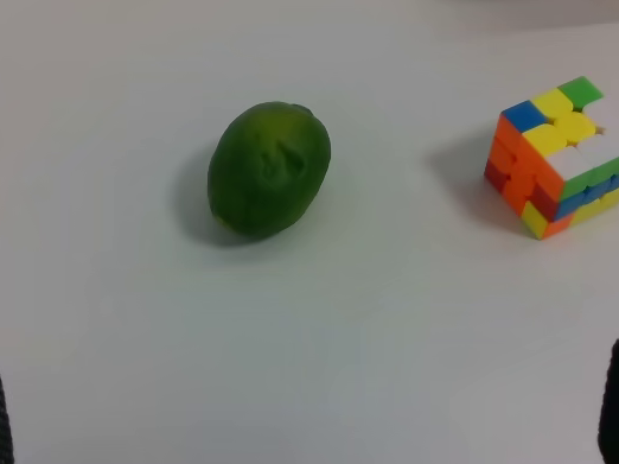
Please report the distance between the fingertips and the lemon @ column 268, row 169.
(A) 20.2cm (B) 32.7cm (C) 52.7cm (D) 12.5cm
A
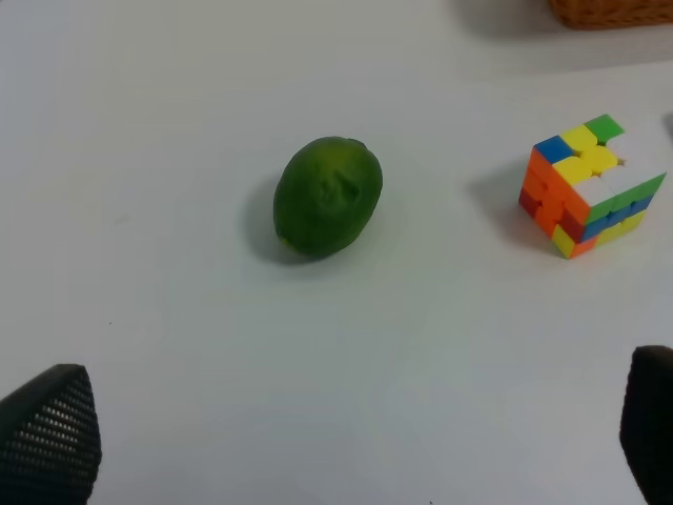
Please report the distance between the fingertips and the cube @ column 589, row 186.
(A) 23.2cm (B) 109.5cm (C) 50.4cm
A
